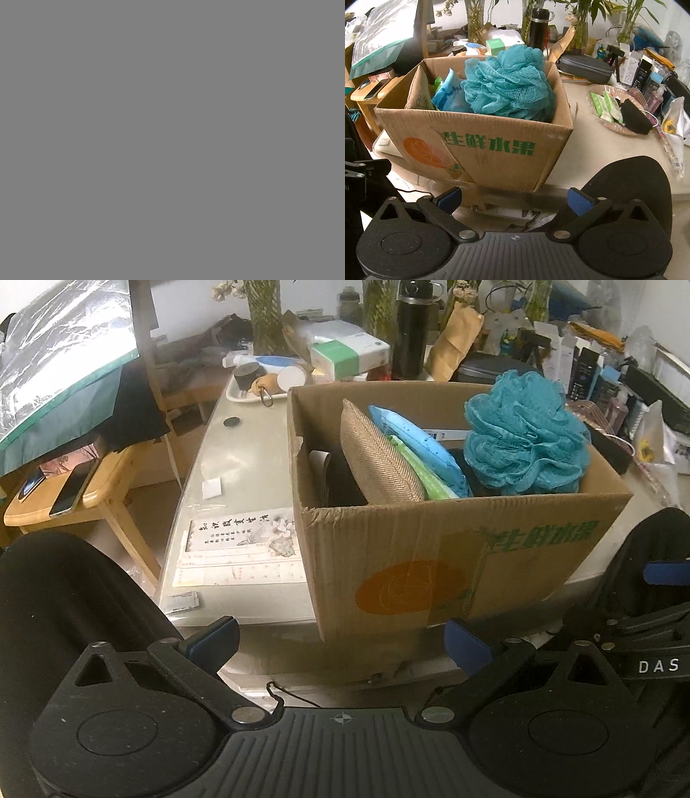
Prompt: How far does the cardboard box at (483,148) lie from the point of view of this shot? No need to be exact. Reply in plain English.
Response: I'd estimate 19 cm.

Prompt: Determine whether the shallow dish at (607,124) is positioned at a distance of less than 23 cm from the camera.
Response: No.

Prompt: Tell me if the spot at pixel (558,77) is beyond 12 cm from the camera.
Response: Yes.

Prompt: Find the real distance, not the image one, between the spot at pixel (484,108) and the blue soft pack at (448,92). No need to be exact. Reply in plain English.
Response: Around 7 cm, point to point.

